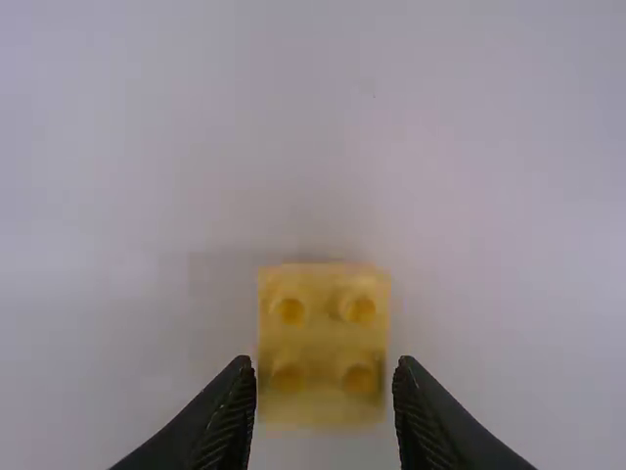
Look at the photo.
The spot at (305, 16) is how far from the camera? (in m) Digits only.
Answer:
0.123
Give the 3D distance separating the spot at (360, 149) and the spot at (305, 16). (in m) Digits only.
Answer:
0.047
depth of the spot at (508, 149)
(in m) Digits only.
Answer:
0.125
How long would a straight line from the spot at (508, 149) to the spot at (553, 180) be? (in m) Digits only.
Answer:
0.018
